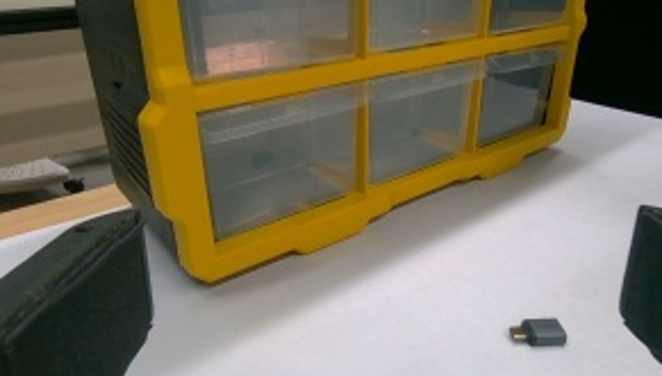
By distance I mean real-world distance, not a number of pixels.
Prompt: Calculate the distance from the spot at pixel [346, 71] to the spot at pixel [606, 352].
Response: ~8.3 inches

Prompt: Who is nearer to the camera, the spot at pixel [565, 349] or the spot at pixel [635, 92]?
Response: the spot at pixel [565, 349]

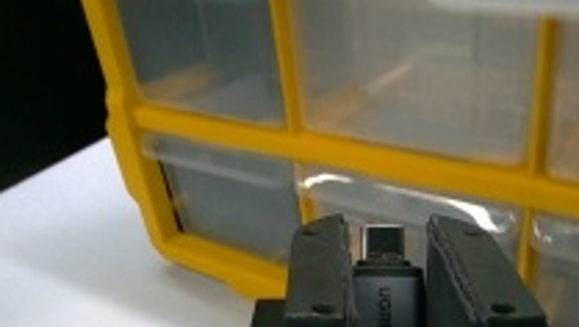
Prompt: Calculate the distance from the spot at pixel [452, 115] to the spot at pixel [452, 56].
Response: ~1.0 inches

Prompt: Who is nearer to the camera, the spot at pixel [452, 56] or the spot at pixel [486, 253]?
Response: the spot at pixel [486, 253]

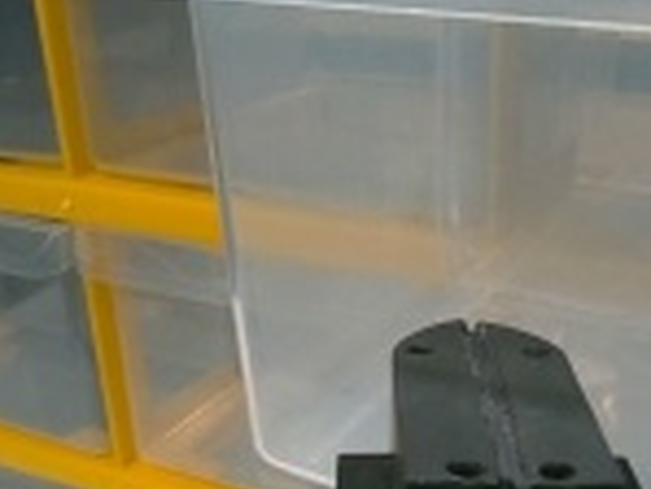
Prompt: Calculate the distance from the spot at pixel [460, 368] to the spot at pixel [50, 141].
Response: ~7.1 inches

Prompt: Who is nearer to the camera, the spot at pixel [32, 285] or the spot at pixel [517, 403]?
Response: the spot at pixel [517, 403]

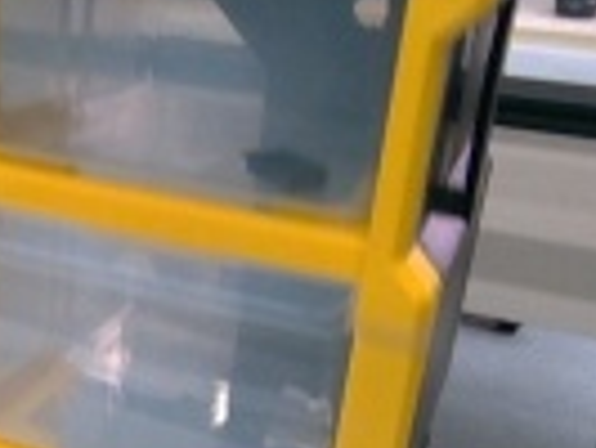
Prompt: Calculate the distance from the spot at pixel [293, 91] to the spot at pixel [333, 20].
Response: ~0.8 inches

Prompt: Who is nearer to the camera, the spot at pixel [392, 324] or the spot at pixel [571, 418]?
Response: the spot at pixel [392, 324]

